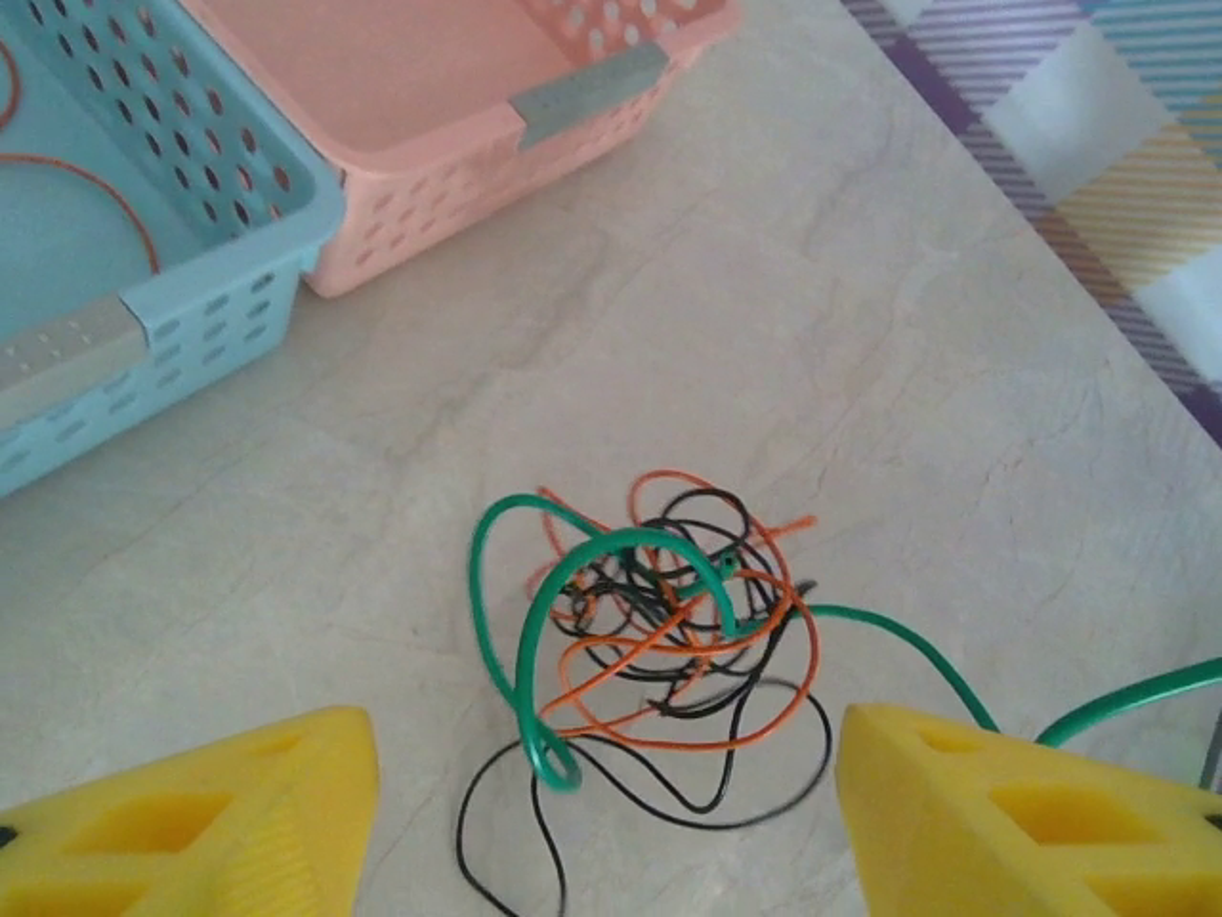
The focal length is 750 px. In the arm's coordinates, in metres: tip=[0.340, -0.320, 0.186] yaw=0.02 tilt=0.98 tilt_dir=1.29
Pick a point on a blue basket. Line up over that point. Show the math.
Blue basket: at (134, 100)
Spot straight below the gripper: (386, 798)
Error right in the picture ≈ -0.111 m
Error up in the picture ≈ 0.201 m
Picture right, in the arm's axes = (cos(yaw), sin(yaw)) = (cos(0.02), sin(0.02)) = (1.000, 0.020)
Picture up, in the arm's axes = (-sin(yaw), cos(yaw)) = (-0.020, 1.000)
Move = error right × picture right + error up × picture up = -0.111 × (1.000, 0.020) + 0.201 × (-0.020, 1.000) = (-0.115, 0.199) m
Goal = tip + move = (0.340, -0.320) + (-0.115, 0.199) = (0.225, -0.121) m
Distance to move = √((-0.115)² + 0.199²) = 0.230 m
Lined up to begin with (within 0.02 m)? 0.230 ≥ 0.02, so no
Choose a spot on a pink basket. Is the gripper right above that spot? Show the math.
Pink basket: at (447, 106)
Spot straight below the gripper: (386, 798)
Error right in the picture ≈ -0.009 m (as if seen from straight overhead; perspective puts the point's pixel right of the landing spot)
Error up in the picture ≈ 0.281 m
Picture right, in the arm's axes = (cos(yaw), sin(yaw)) = (cos(0.02), sin(0.02)) = (1.000, 0.020)
Picture up, in the arm's axes = (-sin(yaw), cos(yaw)) = (-0.020, 1.000)
Move = error right × picture right + error up × picture up = -0.009 × (1.000, 0.020) + 0.281 × (-0.020, 1.000) = (-0.015, 0.281) m
Goal = tip + move = (0.340, -0.320) + (-0.015, 0.281) = (0.325, -0.039) m
Distance to move = √((-0.015)² + 0.281²) = 0.281 m
Lined up (within 0.02 m)? 0.281 ≥ 0.02, so no
